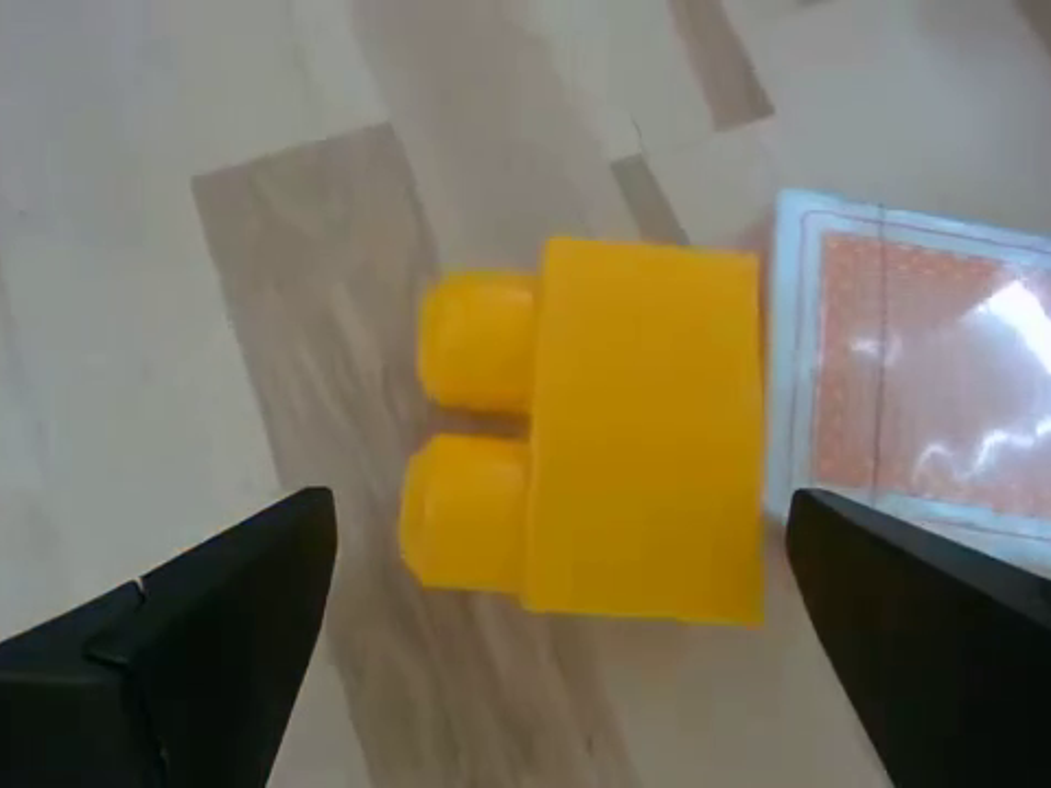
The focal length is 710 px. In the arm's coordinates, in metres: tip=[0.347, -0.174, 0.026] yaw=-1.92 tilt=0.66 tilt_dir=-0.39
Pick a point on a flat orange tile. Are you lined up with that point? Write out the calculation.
Flat orange tile: pixel (984, 395)
Going straight down, the gripper lands at: (566, 530)
Gap right in the image ≈ 0.089 m
Gap up in the image ≈ 0.029 m
Image right, in the arm's axes = (cos(yaw), sin(yaw)) = (cos(-1.92), sin(-1.92)) = (-0.342, -0.940)
Image up, in the arm's axes = (-sin(yaw), cos(yaw)) = (0.940, -0.342)
Move = gap right × image right + gap up × image up = 0.089 × (-0.342, -0.940) + 0.029 × (0.940, -0.342) = (-0.003, -0.094) m
New position = tip + move = (0.347, -0.174) + (-0.003, -0.094) = (0.344, -0.268) m
Distance to move = √((-0.003)² + (-0.094)²) = 0.094 m
Lined up (within 0.02 m)? 0.094 ≥ 0.02, so no
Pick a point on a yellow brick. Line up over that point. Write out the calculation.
Yellow brick: pixel (598, 427)
Going straight down, the gripper lands at: (566, 530)
Gap right in the image ≈ 0.006 m
Gap up in the image ≈ 0.016 m
Image right, in the arm's axes = (cos(yaw), sin(yaw)) = (cos(-1.92), sin(-1.92)) = (-0.342, -0.940)
Image up, in the arm's axes = (-sin(yaw), cos(yaw)) = (0.940, -0.342)
Move = gap right × image right + gap up × image up = 0.006 × (-0.342, -0.940) + 0.016 × (0.940, -0.342) = (0.013, -0.011) m
New position = tip + move = (0.347, -0.174) + (0.013, -0.011) = (0.360, -0.185) m
Distance to move = √(0.013² + (-0.011)²) = 0.017 m
Already lined up (within 0.02 m)? 0.017 < 0.02, so yes
